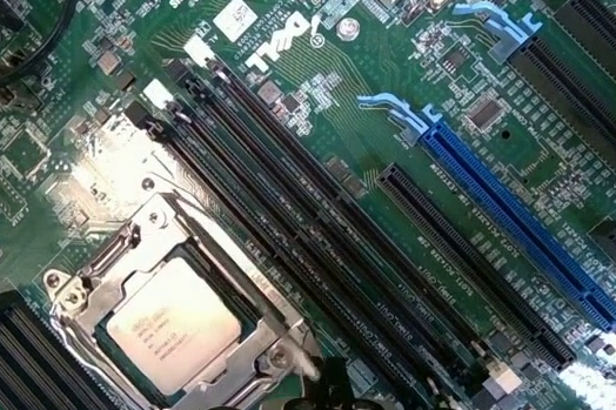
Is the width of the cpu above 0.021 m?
yes

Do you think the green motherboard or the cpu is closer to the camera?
the green motherboard

